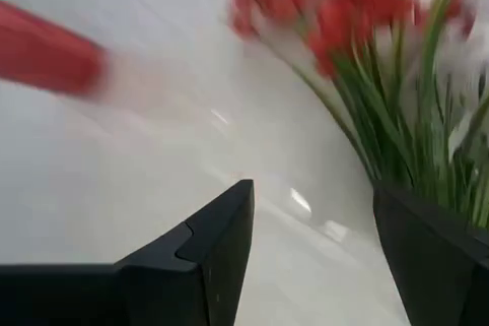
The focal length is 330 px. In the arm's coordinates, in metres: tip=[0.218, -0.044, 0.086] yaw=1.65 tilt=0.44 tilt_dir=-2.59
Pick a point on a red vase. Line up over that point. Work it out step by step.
Red vase: pixel (24, 51)
Going straight down, the gripper lands at: (342, 173)
Error right in the image ≈ -0.205 m
Error up in the image ≈ 0.080 m
Image right, in the arm's axes = (cos(yaw), sin(yaw)) = (cos(1.65), sin(1.65)) = (-0.079, 0.997)
Image up, in the arm's axes = (-sin(yaw), cos(yaw)) = (-0.997, -0.079)
Move = error right × image right + error up × image up = -0.205 × (-0.079, 0.997) + 0.080 × (-0.997, -0.079) = (-0.064, -0.211) m
New position = tip + move = (0.218, -0.044) + (-0.064, -0.211) = (0.154, -0.255) m
Distance to move = √((-0.064)² + (-0.211)²) = 0.220 m
Already lined up (within 0.02 m)? 0.220 ≥ 0.02, so no
